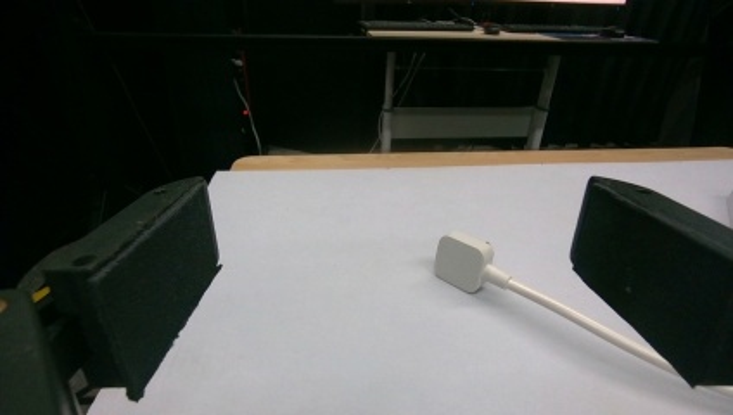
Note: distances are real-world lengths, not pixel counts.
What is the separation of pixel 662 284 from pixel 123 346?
0.097m

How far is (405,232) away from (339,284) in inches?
3.60

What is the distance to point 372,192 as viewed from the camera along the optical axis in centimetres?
40.8

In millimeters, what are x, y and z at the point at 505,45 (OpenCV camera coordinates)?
(406, -474, 1093)

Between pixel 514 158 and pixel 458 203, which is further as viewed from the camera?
pixel 514 158

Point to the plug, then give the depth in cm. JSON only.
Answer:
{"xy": [462, 261], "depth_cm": 26.7}

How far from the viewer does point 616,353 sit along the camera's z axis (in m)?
0.227

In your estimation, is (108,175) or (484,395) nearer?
(484,395)

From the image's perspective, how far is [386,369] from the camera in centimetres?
21.3

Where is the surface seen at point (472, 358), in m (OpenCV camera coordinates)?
(0.063, 0.089, 0.221)

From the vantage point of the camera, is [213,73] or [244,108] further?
[244,108]

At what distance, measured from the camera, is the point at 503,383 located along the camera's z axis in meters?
0.207

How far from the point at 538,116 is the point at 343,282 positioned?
1.663m

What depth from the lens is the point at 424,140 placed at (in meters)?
2.018

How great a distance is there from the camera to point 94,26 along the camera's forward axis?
3.571 feet

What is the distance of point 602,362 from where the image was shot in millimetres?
221

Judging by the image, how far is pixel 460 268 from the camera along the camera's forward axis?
269mm

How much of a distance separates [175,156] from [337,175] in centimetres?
134.5
